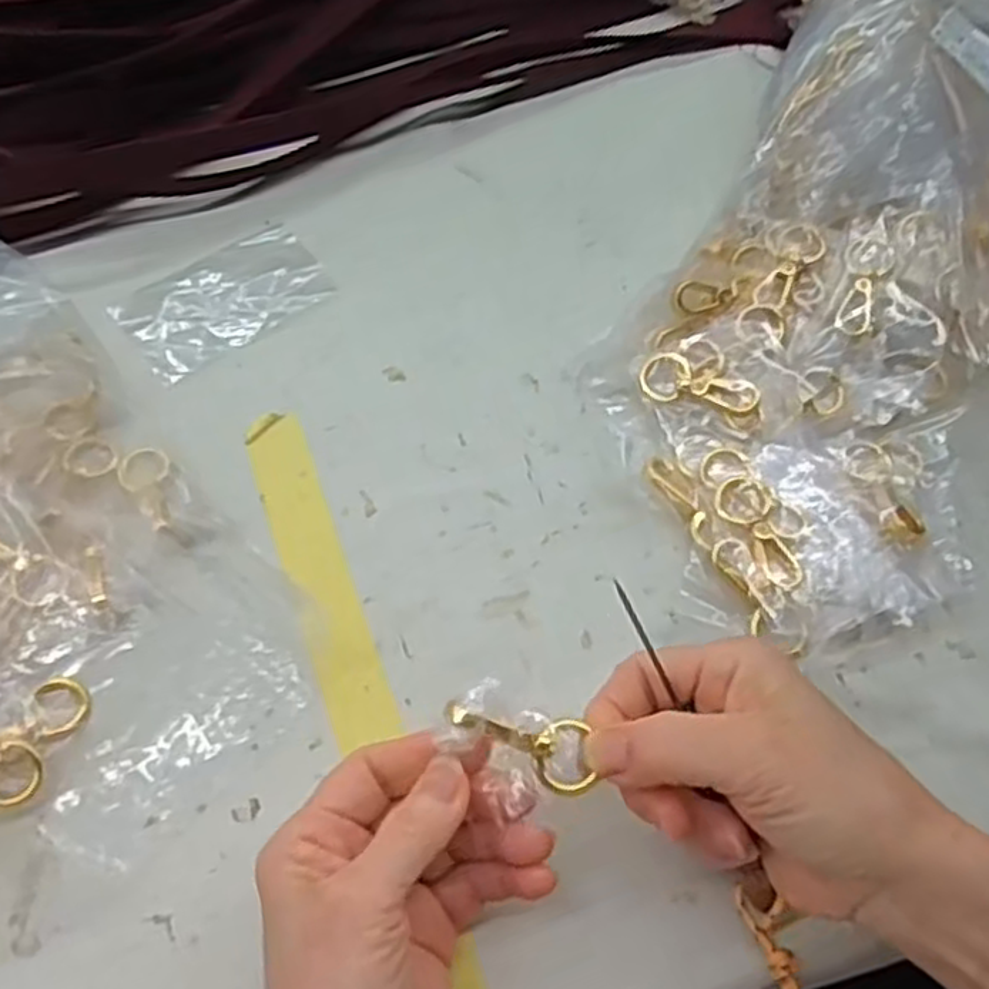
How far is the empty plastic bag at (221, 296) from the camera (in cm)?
43.0
